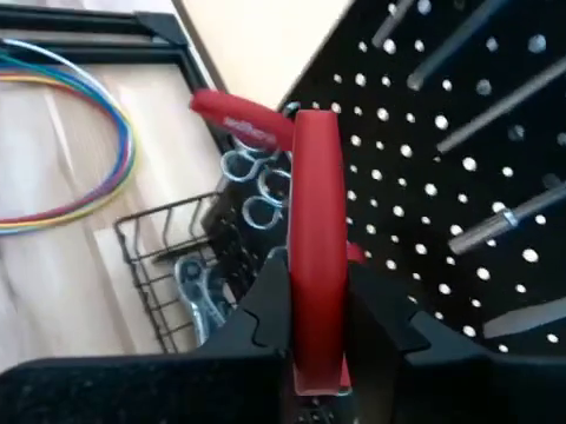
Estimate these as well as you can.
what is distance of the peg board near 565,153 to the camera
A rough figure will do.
about 0.15 meters
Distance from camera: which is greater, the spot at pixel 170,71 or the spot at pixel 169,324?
the spot at pixel 170,71
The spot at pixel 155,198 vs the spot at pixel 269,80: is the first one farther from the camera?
nope
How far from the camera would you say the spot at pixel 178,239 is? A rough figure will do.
about 0.43 meters
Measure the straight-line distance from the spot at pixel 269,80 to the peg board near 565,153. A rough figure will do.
about 0.54 meters
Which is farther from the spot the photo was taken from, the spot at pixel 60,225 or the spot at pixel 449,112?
the spot at pixel 60,225
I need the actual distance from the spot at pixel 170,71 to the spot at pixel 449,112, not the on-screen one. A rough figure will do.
about 0.46 meters
